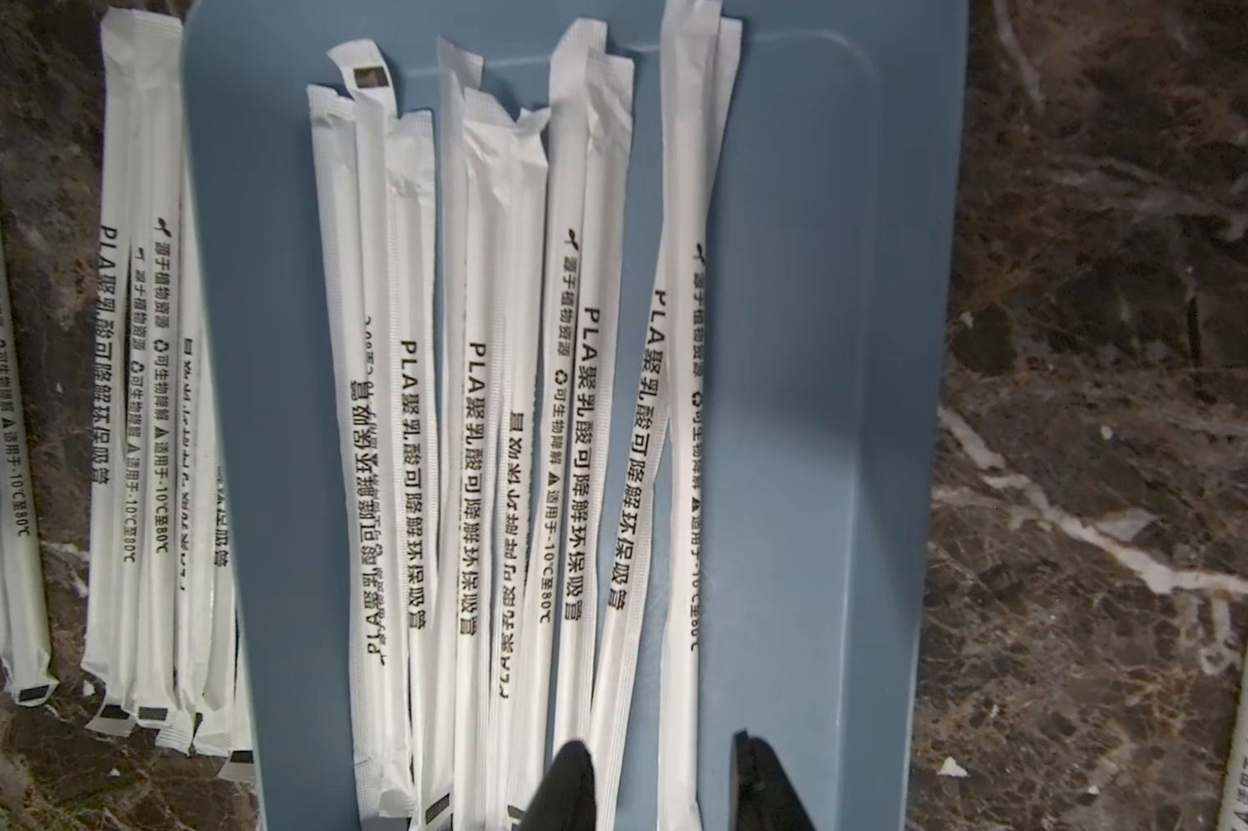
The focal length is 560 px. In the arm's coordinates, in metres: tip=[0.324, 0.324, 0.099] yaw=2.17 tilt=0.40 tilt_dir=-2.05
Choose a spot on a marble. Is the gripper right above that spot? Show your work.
Marble: pixel (1212, 179)
Where the gripper would land: (710, 589)
Offset right in the picture ≈ 0.122 m
Offset up in the picture ≈ 0.107 m
Picture right, in the arm's axes = (cos(yaw), sin(yaw)) = (cos(2.17), sin(2.17)) = (-0.564, 0.826)
Picture up, in the arm's axes = (-sin(yaw), cos(yaw)) = (-0.826, -0.564)
Move = offset right * picture right + offset up * picture up = 0.122 * (-0.564, 0.826) + 0.107 * (-0.826, -0.564) = (-0.157, 0.040) m
Goal = tip + move = (0.324, 0.324) + (-0.157, 0.040) = (0.167, 0.364) m
Length of the move = sqrt((-0.157)^2 + 0.040^2) = 0.162 m
Lined up (within 0.02 m)? 0.162 >= 0.02, so no
